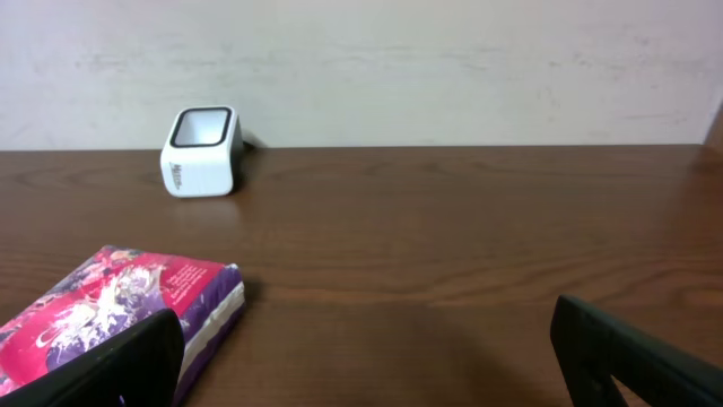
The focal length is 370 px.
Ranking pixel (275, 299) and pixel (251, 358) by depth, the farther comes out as pixel (275, 299).
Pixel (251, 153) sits 24 inches from the camera.
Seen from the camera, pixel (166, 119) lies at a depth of 24 inches.
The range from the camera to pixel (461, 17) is 20 inches.
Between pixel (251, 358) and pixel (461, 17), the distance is 20 inches.
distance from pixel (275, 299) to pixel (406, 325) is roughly 5 inches
